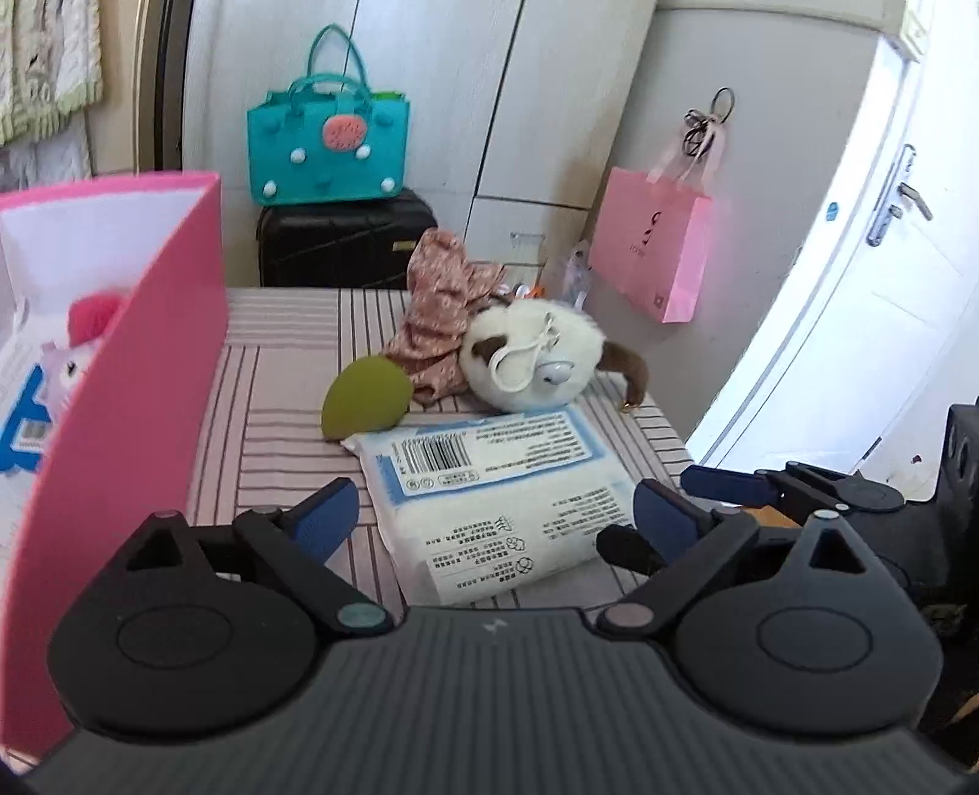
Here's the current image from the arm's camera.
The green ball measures 5 cm across.
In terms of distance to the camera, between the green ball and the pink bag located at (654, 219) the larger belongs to the pink bag.
